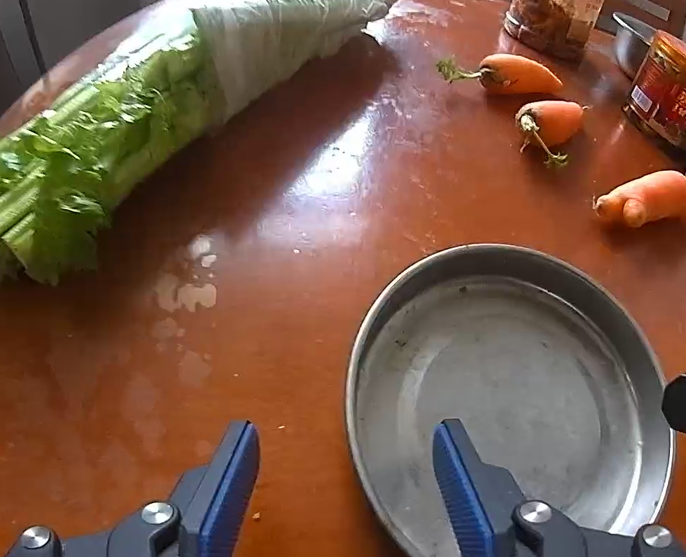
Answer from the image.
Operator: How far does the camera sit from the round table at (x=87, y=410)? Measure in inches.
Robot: 5.5 in
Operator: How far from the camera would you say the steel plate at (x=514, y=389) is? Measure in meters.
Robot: 0.159 m
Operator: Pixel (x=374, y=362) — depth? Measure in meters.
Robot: 0.153 m
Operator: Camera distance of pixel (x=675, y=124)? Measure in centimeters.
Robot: 28.2 cm
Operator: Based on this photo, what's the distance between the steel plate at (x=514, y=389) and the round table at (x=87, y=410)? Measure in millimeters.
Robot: 170 mm
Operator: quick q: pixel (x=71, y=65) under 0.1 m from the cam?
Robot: no
